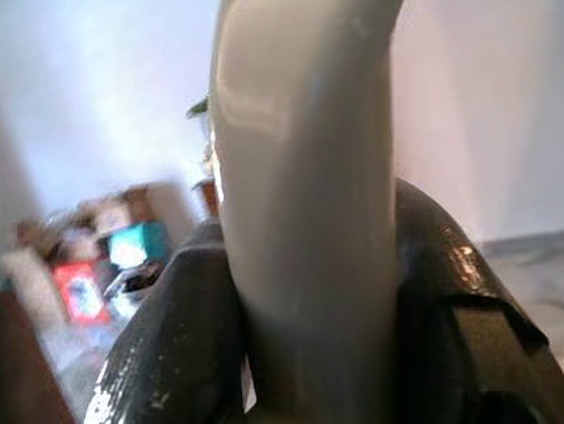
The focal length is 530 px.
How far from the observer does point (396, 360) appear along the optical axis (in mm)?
69

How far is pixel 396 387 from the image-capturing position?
0.232 ft

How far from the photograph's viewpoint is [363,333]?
0.07 m

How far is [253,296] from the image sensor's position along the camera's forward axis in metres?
0.07

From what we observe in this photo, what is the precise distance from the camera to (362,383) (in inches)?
2.69

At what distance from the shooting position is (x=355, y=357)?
0.07m

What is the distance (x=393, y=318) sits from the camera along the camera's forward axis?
0.07 m
